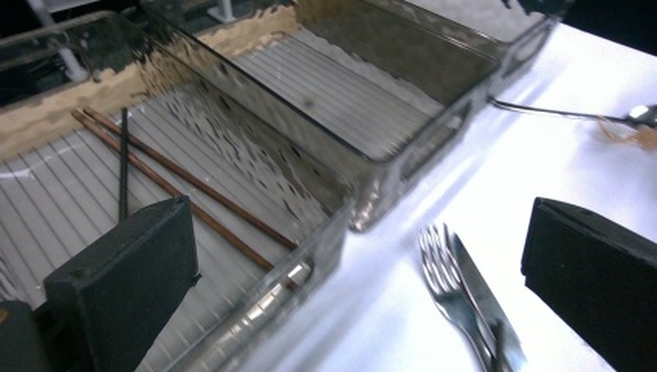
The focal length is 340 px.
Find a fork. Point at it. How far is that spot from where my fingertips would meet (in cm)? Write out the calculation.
Where the fingertips would meet: pixel (357, 208), depth ~ 11.4 cm
Fork: pixel (454, 306), depth ~ 20.8 cm
Ahead = object depth - fingertip depth = 20.8 - 11.4 = 9.4 cm
Right of the fingertips ~ 6.9 cm
Down from the fingertips ~ 6.7 cm
Distance = sqrt(ahead**2 + right**2 + down**2) = sqrt(9.4**2 + 6.9**2 + 6.7**2) = 13.4 cm
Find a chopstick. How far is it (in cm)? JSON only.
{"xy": [90, 112], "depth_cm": 28.6}
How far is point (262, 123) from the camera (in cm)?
19.7
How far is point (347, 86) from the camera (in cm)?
34.5
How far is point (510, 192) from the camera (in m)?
0.273
